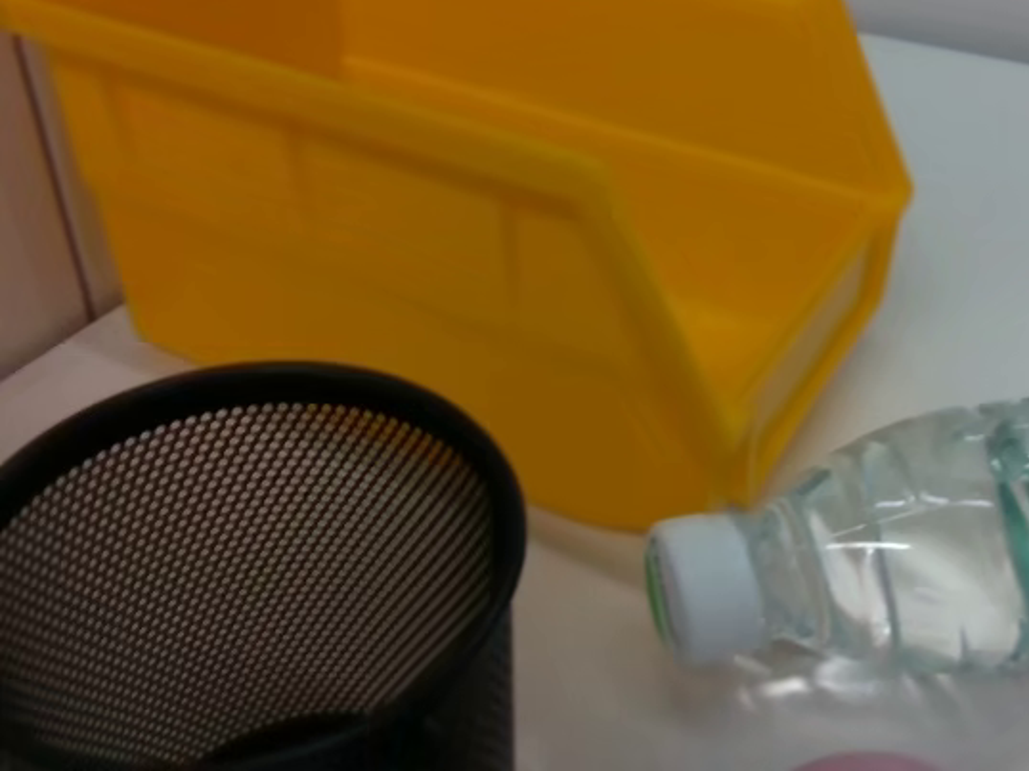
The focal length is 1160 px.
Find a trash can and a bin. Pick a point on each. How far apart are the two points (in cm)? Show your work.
Trash can: at (261, 561), depth: about 21.7 cm
Bin: at (567, 176), depth: about 23.8 cm
Offset in the image plane: about 9.3 cm
Depth offset = 23.8 - 21.7 = 2.1 cm
Total distance = sqrt(offset in the image plane^2 + depth offset^2) = sqrt(9.3^2 + 2.1^2) = 9.5 cm
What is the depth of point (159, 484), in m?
0.20
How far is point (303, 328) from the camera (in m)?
0.32
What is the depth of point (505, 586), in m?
0.16
